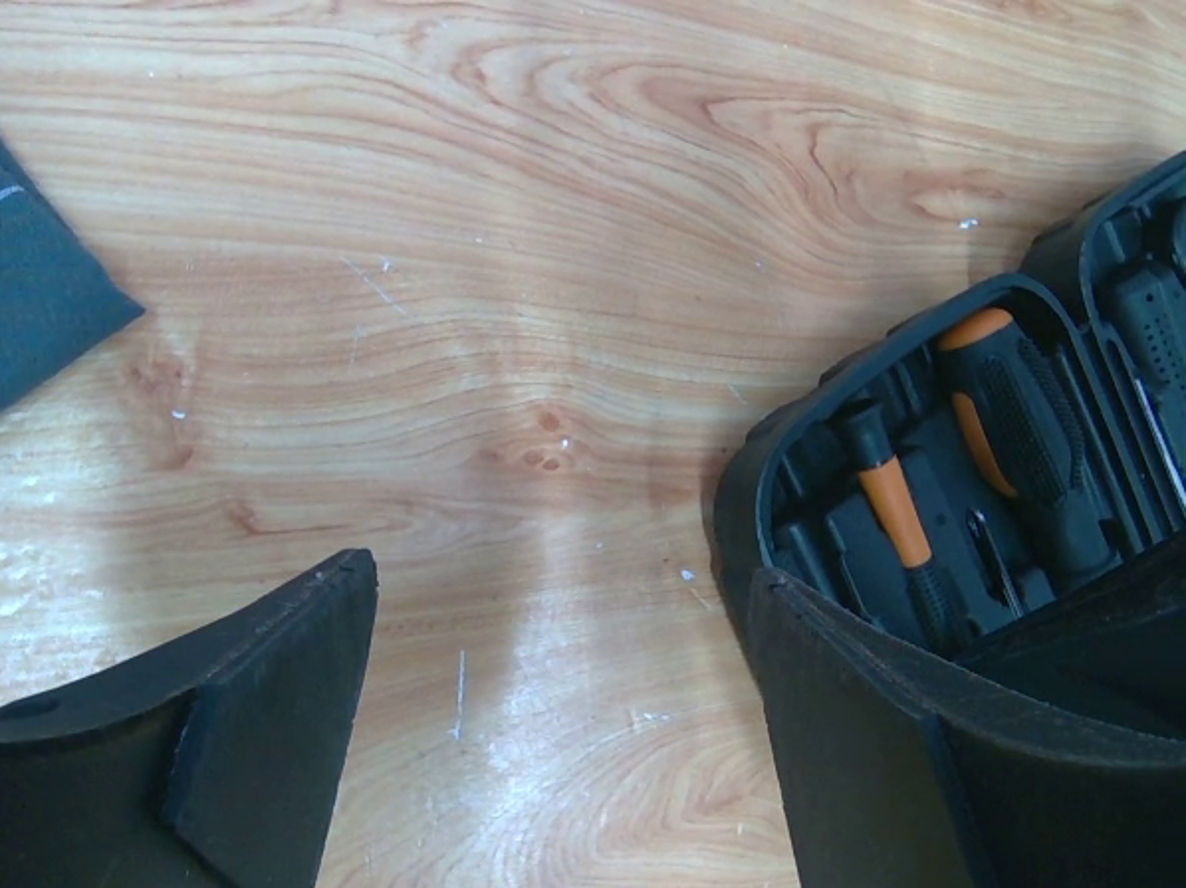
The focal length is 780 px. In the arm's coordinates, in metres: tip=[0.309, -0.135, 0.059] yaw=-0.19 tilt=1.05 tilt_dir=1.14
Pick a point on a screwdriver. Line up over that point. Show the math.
Screwdriver: at (861, 427)
Going straight down, the gripper lands at: (485, 578)
Offset right in the picture: about 0.098 m
Offset up in the picture: about 0.043 m
Picture right, in the arm's axes = (cos(yaw), sin(yaw)) = (cos(-0.19), sin(-0.19)) = (0.982, -0.189)
Picture up, in the arm's axes = (-sin(yaw), cos(yaw)) = (0.189, 0.982)
Move = offset right * picture right + offset up * picture up = 0.098 * (0.982, -0.189) + 0.043 * (0.189, 0.982) = (0.104, 0.024) m
Target = tip + move = (0.309, -0.135) + (0.104, 0.024) = (0.413, -0.111) m
Length of the move = sqrt(0.104^2 + 0.024^2) = 0.107 m
Lined up already (within 0.02 m)? 0.107 >= 0.02, so no
